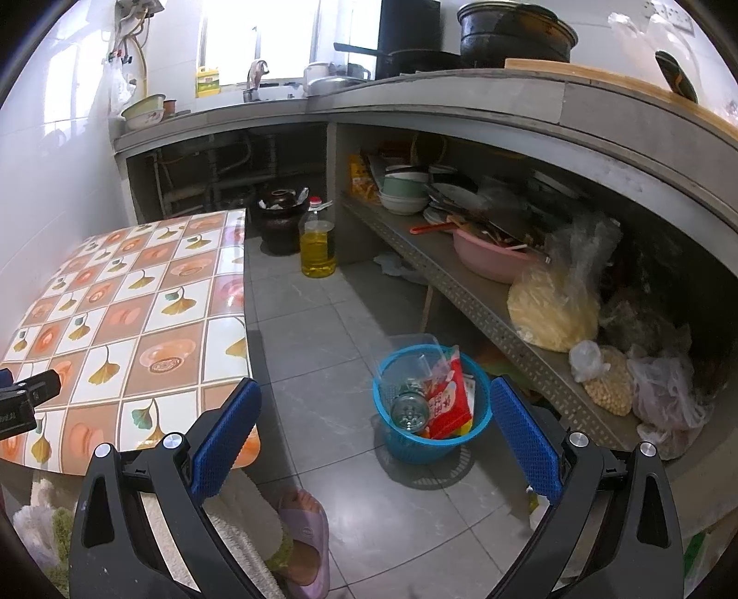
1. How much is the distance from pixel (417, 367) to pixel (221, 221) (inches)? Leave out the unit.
20.9
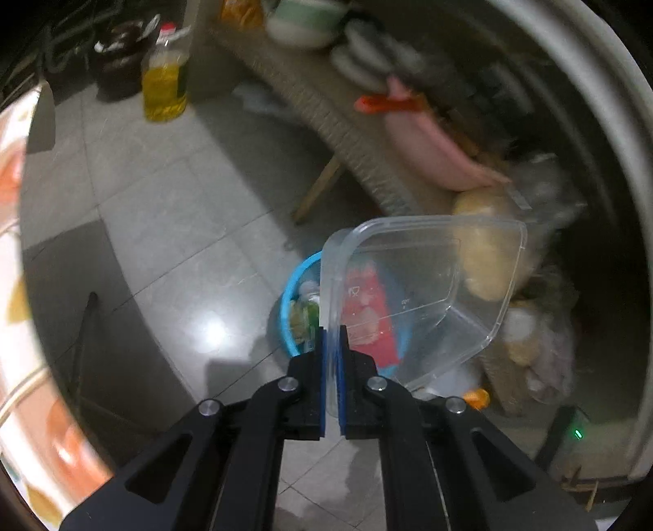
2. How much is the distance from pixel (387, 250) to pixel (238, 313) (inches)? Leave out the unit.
18.3
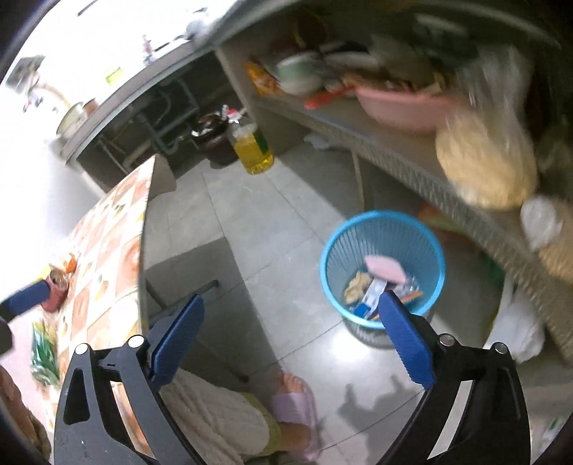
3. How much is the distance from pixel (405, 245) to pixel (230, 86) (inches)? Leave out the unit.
52.4
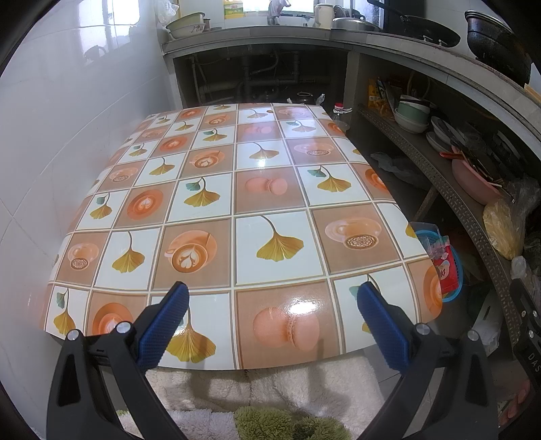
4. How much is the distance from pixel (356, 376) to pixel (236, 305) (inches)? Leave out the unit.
5.9
